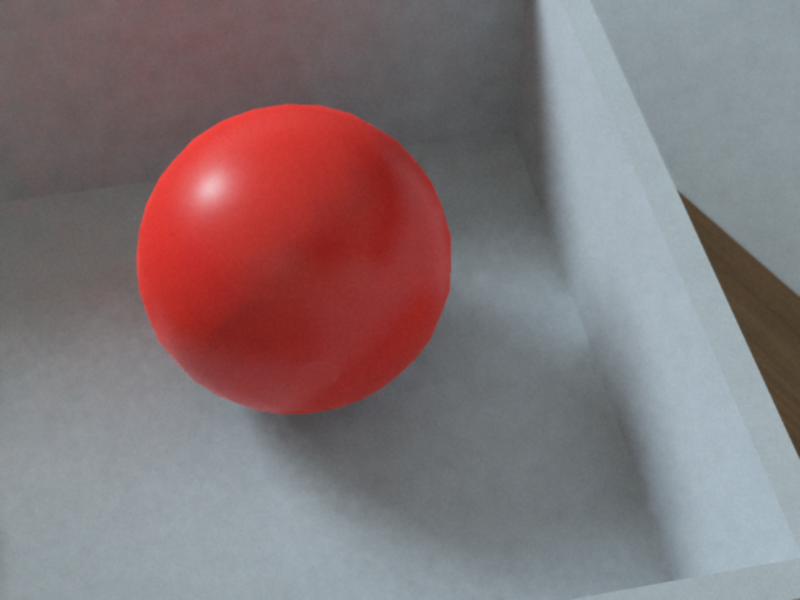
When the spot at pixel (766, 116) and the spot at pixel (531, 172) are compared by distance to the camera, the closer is the spot at pixel (531, 172).
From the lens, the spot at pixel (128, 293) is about 35.1 centimeters away.
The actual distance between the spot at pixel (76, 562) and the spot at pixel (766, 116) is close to 137.3 centimeters.
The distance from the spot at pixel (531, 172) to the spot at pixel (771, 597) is 18.4 centimeters.
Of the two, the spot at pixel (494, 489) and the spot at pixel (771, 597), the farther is the spot at pixel (494, 489).
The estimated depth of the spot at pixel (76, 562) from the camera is 29.9 centimeters.
